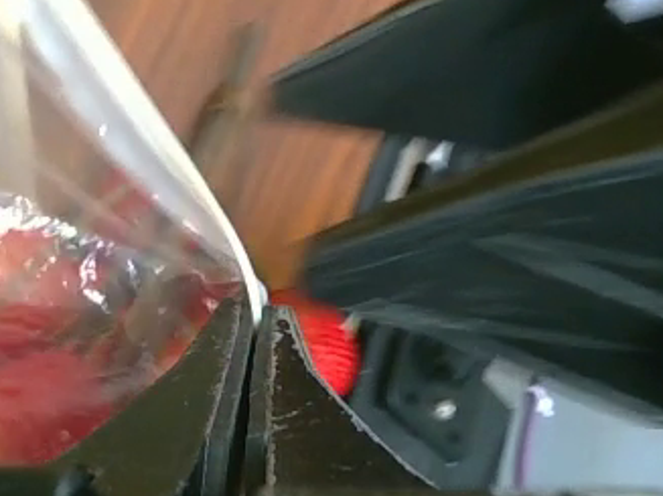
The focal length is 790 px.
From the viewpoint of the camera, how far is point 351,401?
1.118 feet

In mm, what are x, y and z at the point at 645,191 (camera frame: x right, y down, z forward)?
(53, -10, 135)

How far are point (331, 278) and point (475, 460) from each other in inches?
11.45

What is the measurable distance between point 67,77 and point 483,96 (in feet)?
0.343

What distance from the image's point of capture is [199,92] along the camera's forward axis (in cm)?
29.3

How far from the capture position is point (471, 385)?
405 millimetres

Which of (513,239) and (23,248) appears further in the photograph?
(23,248)

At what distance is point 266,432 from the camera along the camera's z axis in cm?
9.0

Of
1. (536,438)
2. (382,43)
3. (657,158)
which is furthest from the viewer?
(536,438)

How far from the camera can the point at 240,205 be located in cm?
30.5

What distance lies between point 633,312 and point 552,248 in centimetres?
2.4

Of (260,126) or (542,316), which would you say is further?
(260,126)

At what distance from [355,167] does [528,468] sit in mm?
204

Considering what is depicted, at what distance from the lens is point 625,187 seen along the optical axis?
0.134 meters

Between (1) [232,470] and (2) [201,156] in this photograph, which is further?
(2) [201,156]

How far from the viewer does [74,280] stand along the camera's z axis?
0.672 feet

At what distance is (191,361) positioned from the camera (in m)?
0.113

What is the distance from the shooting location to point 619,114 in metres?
0.131

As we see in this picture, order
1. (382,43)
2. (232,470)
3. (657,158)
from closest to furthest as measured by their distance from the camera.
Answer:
(232,470), (657,158), (382,43)

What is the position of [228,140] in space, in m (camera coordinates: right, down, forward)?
(-0.040, -0.042, 0.302)

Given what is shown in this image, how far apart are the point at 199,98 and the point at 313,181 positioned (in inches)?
2.72

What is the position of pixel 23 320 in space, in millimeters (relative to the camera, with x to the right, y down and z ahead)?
(-78, 18, 198)

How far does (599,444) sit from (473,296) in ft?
1.390
